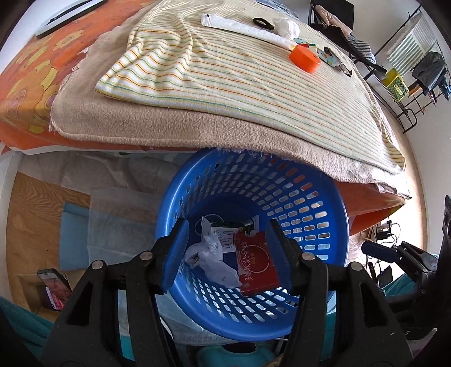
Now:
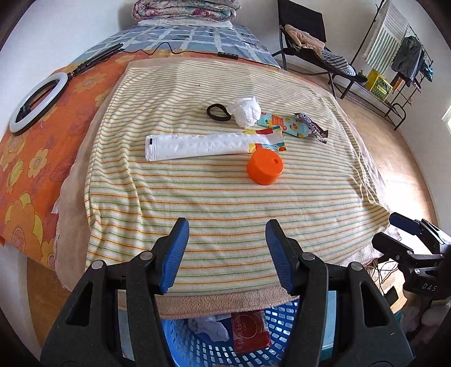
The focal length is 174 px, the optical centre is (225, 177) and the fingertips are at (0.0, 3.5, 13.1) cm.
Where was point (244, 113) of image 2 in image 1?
[287, 25]
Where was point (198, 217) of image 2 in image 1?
[248, 64]
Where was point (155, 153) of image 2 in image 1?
[211, 22]
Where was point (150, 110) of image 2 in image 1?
[203, 8]
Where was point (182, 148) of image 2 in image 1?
[236, 25]
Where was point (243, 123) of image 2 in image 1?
[285, 33]
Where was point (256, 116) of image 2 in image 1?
[296, 33]
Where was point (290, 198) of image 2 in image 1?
[326, 89]
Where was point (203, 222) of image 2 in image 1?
[253, 69]
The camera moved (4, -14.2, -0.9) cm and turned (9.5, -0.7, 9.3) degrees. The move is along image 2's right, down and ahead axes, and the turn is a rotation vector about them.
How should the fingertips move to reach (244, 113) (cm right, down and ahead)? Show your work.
Match in image 1: (287, 25)
Lens distortion: too large to triangulate
Depth by eye ≈ 24.6 cm
Right of the camera ≈ 2.8 cm
Down from the camera ≈ -9.5 cm
From the fingertips = (right, down, depth) − fingertips = (2.8, -9.5, 24.6) − (0.0, 3.5, 13.1) = (2.8, -13.0, 11.5) cm
Between the fingers? no
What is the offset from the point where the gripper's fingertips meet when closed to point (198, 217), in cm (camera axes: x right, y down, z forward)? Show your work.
Match in image 1: (248, 64)
Lens distortion: too large to triangulate
Depth by eye ≈ 18.8 cm
Right of the camera ≈ -3.1 cm
Down from the camera ≈ 4.4 cm
From the fingertips = (right, down, depth) − fingertips = (-3.1, 4.4, 18.8) − (0.0, 3.5, 13.1) = (-3.1, 0.9, 5.7) cm
Between the fingers? no
